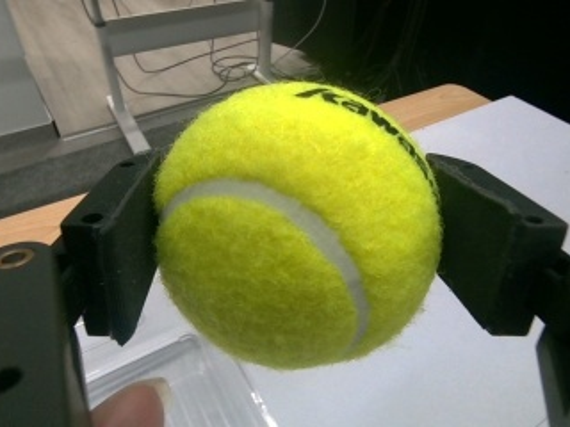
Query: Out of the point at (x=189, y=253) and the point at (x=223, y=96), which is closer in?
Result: point at (x=189, y=253)
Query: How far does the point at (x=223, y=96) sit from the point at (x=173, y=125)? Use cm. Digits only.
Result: 36.1
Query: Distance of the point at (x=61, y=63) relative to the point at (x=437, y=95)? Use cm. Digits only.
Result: 224.7
